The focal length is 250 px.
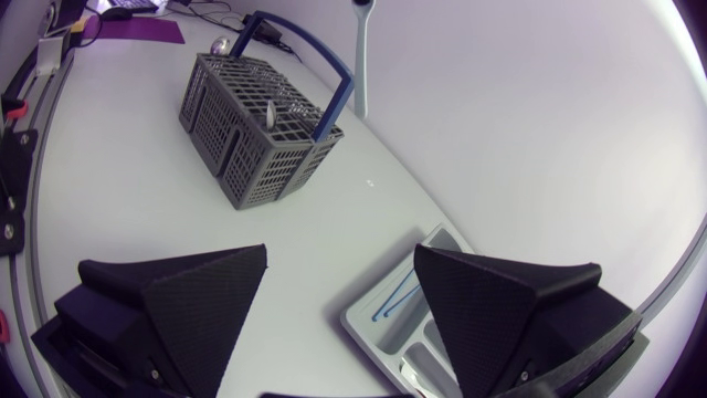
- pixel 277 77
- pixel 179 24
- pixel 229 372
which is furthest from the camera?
pixel 179 24

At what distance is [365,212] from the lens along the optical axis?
1.577ft

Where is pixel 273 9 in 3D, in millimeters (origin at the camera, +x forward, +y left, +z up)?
(1107, 388, 985)

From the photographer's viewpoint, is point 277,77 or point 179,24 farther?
point 179,24

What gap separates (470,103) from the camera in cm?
65.9

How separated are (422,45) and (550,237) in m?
0.732

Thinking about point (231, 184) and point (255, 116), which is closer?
point (255, 116)

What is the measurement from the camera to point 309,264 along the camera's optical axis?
0.316 m

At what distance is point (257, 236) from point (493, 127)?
680 mm

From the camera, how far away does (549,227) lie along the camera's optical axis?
1.804ft

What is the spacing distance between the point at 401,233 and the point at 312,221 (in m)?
0.217

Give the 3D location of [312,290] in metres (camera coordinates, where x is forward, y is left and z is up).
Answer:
(0.289, 0.038, -0.128)

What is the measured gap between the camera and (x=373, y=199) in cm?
53.4

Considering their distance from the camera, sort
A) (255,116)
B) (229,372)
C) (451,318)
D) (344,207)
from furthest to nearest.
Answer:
(344,207), (255,116), (229,372), (451,318)

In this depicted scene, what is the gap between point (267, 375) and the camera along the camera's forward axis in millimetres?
183

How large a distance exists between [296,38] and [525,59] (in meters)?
0.964

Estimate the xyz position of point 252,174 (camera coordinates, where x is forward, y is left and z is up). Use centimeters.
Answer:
(27.3, 10.3, 1.4)

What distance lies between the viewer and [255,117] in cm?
25.3

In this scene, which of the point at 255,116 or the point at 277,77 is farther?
the point at 277,77

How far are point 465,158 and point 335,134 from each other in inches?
20.44

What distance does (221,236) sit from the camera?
10.45 inches

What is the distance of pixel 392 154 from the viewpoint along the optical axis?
2.743ft

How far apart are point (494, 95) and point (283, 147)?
0.662 metres
